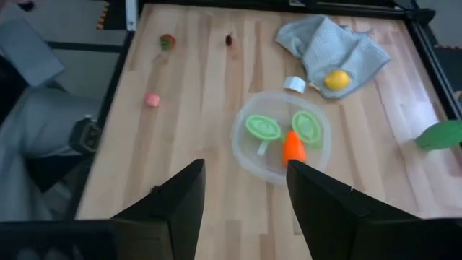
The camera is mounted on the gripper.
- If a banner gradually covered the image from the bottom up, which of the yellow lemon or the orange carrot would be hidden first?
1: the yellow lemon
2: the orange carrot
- 2
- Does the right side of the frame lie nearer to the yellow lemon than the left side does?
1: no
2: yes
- 2
